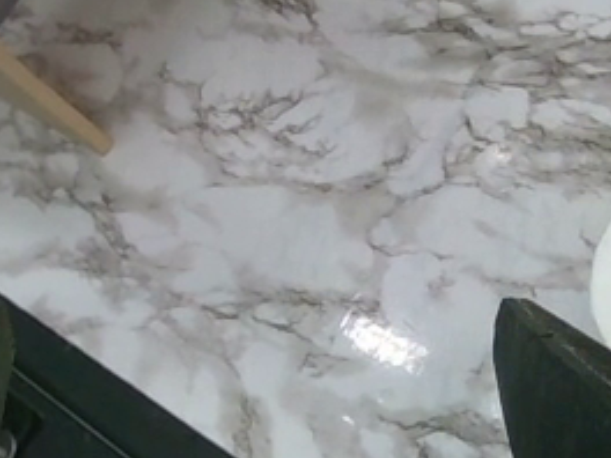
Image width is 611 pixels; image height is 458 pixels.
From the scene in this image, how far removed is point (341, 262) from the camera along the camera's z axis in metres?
0.556

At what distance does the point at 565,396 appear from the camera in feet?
0.374

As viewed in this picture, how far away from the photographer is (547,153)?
0.524m

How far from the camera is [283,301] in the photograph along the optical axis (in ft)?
1.849

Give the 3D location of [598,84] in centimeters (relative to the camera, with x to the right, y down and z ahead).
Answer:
(17.0, -8.4, 52.9)

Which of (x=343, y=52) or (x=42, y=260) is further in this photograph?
(x=42, y=260)

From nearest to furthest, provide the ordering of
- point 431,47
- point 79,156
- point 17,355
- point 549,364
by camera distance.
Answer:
point 549,364, point 431,47, point 17,355, point 79,156

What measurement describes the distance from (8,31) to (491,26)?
19.57 inches

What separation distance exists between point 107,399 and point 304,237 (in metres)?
0.168

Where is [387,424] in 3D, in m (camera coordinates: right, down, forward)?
(0.044, 0.105, 0.494)

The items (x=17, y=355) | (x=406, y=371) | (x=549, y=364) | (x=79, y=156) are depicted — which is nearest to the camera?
(x=549, y=364)

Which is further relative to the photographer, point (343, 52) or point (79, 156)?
point (79, 156)

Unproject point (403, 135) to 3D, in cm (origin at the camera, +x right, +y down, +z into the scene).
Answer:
(6.2, -6.0, 57.9)

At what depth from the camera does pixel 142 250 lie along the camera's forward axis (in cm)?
64.1

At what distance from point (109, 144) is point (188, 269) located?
154 millimetres

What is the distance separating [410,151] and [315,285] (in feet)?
0.338

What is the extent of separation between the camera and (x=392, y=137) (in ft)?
1.909

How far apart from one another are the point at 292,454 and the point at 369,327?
0.084 metres

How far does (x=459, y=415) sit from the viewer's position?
0.477 metres

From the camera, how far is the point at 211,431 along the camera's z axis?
54.5 centimetres

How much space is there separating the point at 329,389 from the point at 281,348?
45 mm

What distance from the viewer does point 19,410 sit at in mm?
622
